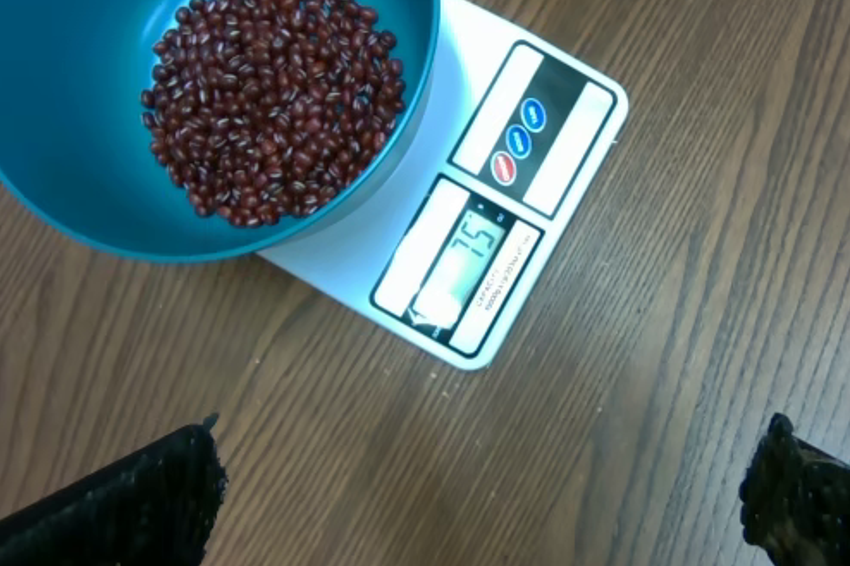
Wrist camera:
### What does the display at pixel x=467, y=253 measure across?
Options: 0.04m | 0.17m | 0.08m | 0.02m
0.02m

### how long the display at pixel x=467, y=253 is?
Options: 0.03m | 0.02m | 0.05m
0.05m

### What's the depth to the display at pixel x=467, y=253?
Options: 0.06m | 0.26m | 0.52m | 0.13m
0.26m

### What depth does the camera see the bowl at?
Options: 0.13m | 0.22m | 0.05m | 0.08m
0.22m

